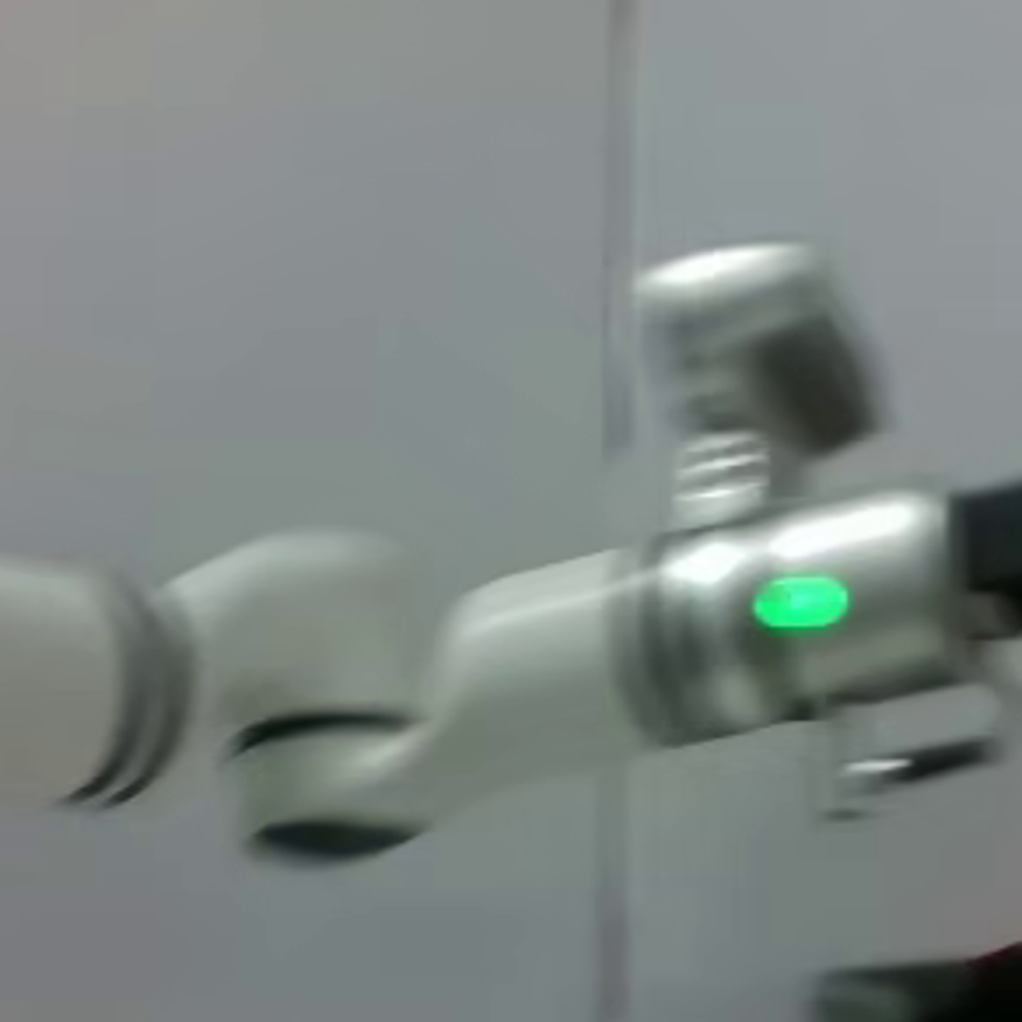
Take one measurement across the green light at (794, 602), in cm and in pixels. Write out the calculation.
True size ≈ 2.4 cm
Endpoints: (754, 602), (848, 602)
Size in pixels = 848 − 754 = 94 px
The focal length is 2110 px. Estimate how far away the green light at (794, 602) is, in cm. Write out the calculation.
Distance from the camera = focal length × true size ÷ size in pixels = 2110 × 2.4 ÷ 94 = 53.9 cm
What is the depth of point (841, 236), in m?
0.85
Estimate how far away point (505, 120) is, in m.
0.83
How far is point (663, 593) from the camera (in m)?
0.56
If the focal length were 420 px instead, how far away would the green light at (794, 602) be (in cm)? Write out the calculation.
Distance from the camera = focal length × true size ÷ size in pixels = 420 × 2.4 ÷ 94 = 10.7 cm
